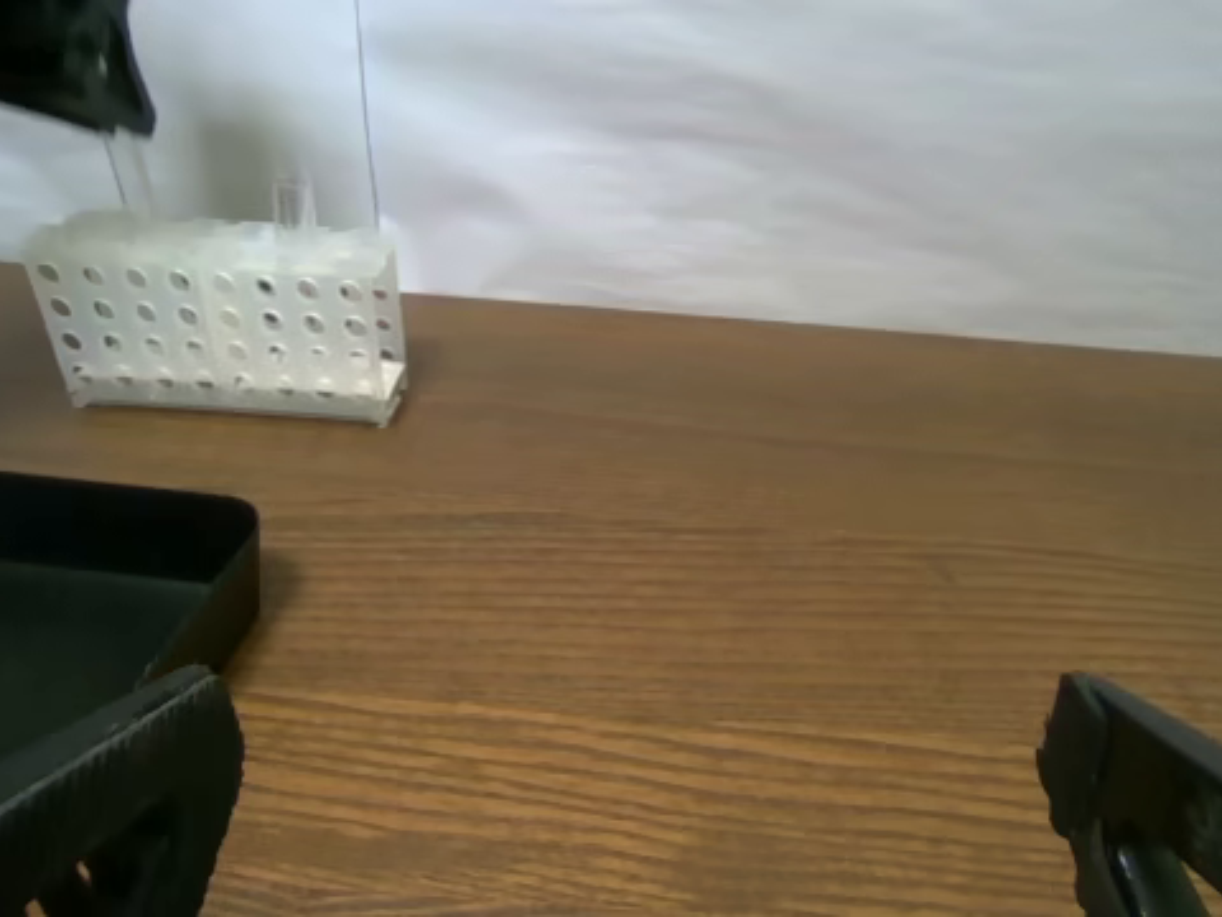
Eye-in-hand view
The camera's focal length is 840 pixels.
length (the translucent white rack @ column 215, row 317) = 19.1 cm
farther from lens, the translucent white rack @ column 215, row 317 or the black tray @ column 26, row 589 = the translucent white rack
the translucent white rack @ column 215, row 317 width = 10.2 cm
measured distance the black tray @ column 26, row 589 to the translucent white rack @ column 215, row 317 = 16.6 cm
